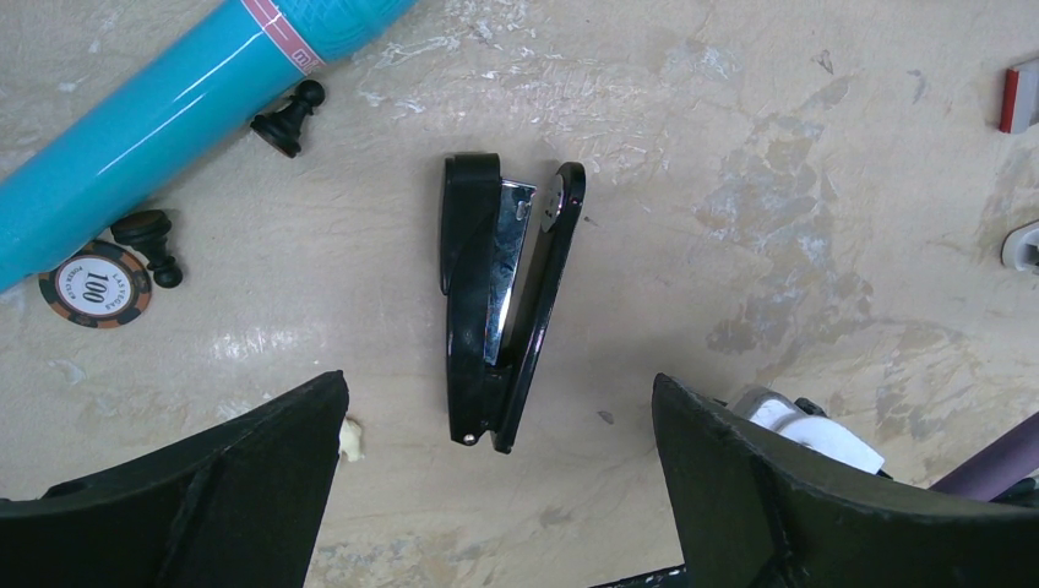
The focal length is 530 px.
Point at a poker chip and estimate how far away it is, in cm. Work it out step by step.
Location: (96, 290)
Edges: (60, 314), (140, 262)
Apparent span = √((140 − 60)² + (314 − 262)²) = 95 px
Real span ≈ 4.1 cm
Depth = focal length × real span / apparent span = 530 × 4.1 / 95 = 22.9 cm
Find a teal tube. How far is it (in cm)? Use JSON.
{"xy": [261, 42], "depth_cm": 18.5}
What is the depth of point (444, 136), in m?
0.25
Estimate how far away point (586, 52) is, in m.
0.25
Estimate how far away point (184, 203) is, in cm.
22.8
